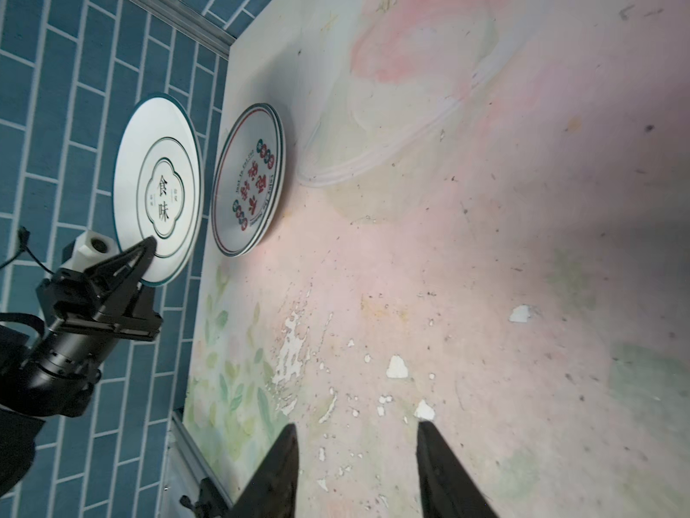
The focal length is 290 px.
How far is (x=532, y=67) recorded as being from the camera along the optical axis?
18.6 cm

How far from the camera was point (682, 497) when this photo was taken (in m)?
0.119

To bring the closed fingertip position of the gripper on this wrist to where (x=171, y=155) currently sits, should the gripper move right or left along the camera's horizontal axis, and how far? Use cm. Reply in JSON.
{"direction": "left", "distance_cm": 17.2}

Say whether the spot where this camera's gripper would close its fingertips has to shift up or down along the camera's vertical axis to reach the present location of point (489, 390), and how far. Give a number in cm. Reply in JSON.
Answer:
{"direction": "down", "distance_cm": 2.4}

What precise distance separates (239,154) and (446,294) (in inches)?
16.35

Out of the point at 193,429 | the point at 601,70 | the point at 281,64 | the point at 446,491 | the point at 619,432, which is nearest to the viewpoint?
the point at 446,491

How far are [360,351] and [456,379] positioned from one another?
9.0cm

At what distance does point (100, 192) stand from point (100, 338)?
12.95 inches

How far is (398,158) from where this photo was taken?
0.257 m

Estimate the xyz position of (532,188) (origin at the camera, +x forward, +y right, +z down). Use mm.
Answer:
(177, 115, -40)

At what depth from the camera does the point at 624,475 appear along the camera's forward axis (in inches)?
5.20

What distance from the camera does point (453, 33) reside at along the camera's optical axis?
0.232m

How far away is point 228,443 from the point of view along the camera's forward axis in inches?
16.49

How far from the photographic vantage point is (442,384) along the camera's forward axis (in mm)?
202

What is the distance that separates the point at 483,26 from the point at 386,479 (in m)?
0.328

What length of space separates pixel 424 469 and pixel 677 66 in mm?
206

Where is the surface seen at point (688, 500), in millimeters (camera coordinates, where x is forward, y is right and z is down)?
(118, 147, 96)

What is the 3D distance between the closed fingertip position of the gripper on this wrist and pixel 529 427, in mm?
129

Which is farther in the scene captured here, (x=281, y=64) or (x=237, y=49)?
(x=237, y=49)

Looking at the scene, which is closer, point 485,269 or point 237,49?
point 485,269

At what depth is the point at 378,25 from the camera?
0.972 ft

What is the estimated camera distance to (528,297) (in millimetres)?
171

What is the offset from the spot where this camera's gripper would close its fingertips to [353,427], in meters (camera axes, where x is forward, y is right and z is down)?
(0.162, 0.005, 0.087)

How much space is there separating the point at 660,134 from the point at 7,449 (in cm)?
50.8

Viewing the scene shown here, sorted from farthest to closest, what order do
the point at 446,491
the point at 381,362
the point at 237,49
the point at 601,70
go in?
the point at 237,49 → the point at 381,362 → the point at 601,70 → the point at 446,491

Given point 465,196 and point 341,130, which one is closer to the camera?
point 465,196

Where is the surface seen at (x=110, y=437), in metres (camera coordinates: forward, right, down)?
(0.537, -0.434, 0.309)
